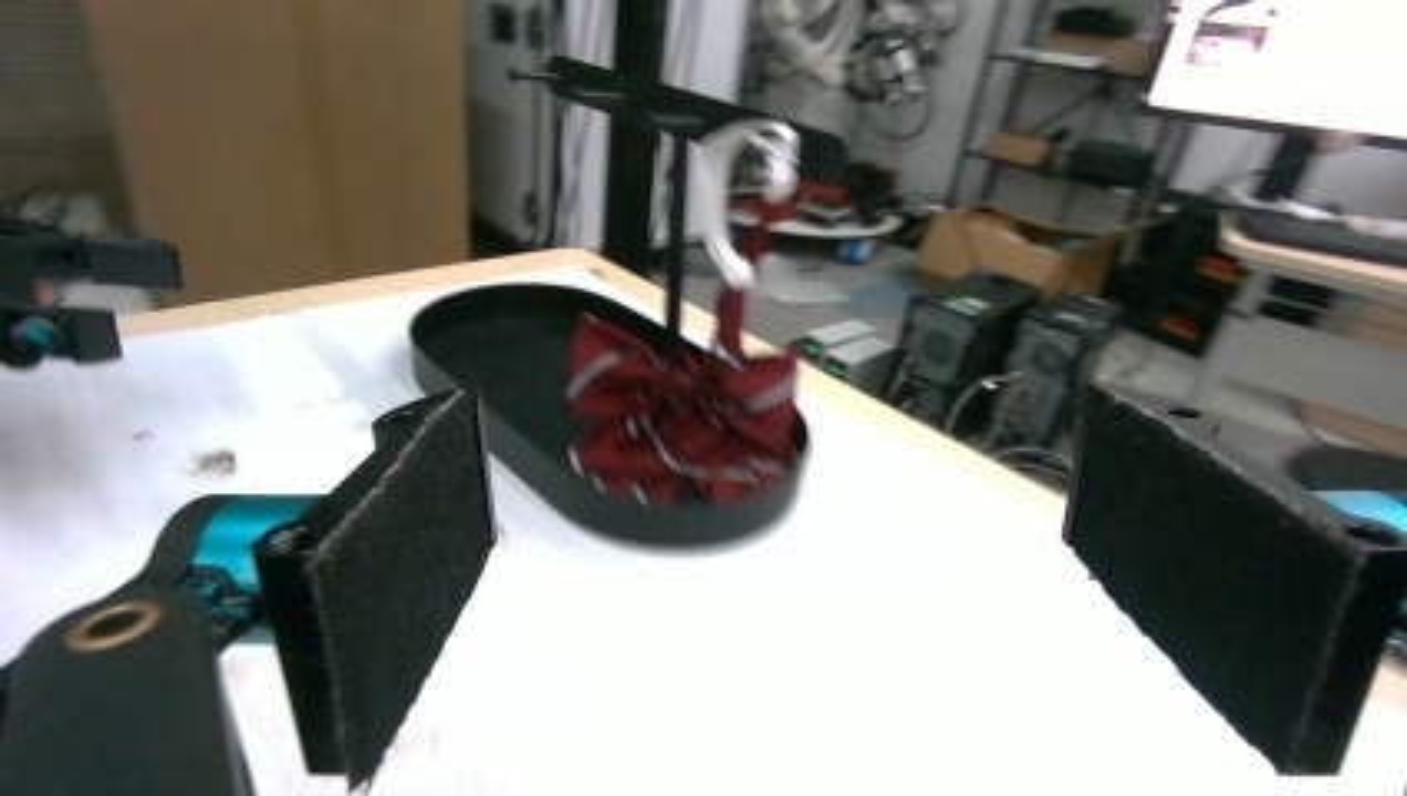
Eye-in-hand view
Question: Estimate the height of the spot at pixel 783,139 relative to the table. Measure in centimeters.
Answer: 18.6

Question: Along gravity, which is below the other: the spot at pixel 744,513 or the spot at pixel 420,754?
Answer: spot at pixel 420,754

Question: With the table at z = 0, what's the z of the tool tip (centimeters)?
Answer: 17.6

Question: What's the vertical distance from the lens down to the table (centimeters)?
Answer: 23.2

